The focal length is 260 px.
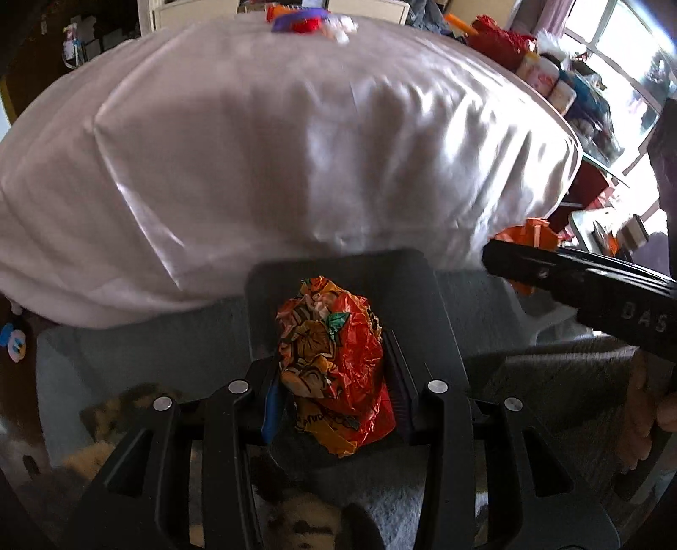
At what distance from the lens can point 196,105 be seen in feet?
0.416

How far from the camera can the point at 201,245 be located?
0.242 meters

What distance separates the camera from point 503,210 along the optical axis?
12.25 inches

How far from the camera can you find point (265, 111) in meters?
0.148

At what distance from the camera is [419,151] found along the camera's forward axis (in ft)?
0.688

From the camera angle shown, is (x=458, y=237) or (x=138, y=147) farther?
(x=458, y=237)

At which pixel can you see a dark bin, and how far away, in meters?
[339, 271], 0.249 meters

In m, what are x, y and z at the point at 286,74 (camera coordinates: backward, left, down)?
(-0.136, 0.036, -0.133)

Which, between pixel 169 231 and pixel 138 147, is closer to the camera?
pixel 138 147

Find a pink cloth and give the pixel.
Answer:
(296, 148)

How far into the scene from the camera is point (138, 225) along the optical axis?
7.20 inches

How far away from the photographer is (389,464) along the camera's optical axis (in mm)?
356

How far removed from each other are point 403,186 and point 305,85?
145 mm

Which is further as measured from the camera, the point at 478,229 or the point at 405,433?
the point at 478,229

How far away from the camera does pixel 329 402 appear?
3.27 inches

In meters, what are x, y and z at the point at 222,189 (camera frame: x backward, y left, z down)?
(-0.197, 0.099, -0.070)

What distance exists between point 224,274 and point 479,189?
32.1cm

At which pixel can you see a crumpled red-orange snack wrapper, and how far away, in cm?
(334, 360), 8.5 cm

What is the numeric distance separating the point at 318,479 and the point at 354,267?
1.159 feet

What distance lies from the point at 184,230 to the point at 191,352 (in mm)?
259
